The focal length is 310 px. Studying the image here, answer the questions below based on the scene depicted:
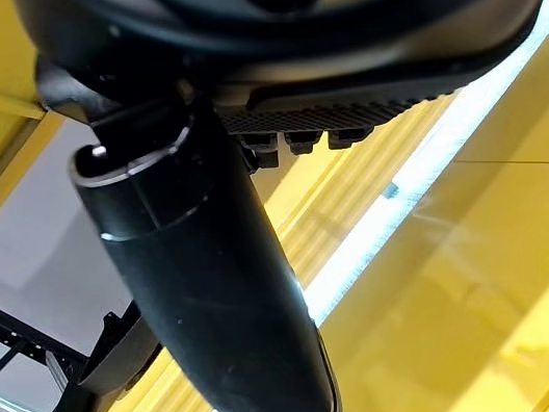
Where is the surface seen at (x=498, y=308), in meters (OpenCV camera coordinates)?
(0.315, 0.144, 0.456)

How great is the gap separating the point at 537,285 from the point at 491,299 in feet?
0.196

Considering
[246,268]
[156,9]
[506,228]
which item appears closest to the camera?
[156,9]

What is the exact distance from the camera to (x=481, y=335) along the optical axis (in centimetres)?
45.3

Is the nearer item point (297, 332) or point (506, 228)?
point (297, 332)

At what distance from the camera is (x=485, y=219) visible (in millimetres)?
574

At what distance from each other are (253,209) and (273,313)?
0.022 meters

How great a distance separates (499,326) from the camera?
1.447ft

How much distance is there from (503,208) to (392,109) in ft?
2.025

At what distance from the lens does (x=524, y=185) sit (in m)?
0.550

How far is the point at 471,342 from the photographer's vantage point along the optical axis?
0.457 meters

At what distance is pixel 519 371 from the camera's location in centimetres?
38.9

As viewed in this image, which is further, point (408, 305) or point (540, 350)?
point (408, 305)

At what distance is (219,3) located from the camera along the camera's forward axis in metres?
0.040

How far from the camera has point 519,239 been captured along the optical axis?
496 millimetres

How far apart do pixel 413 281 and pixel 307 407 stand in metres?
0.608

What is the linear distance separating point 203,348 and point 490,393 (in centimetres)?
48.4

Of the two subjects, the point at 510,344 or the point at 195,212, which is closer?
the point at 195,212

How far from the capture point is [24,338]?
0.749 metres

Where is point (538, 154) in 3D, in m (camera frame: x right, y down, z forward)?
(0.468, -0.092, 0.578)

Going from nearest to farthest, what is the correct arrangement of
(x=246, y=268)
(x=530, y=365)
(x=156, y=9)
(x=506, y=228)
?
1. (x=156, y=9)
2. (x=246, y=268)
3. (x=530, y=365)
4. (x=506, y=228)

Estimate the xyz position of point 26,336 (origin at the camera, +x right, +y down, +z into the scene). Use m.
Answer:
(-0.603, 0.317, 0.750)

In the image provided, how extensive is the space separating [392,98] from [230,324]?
0.052 m
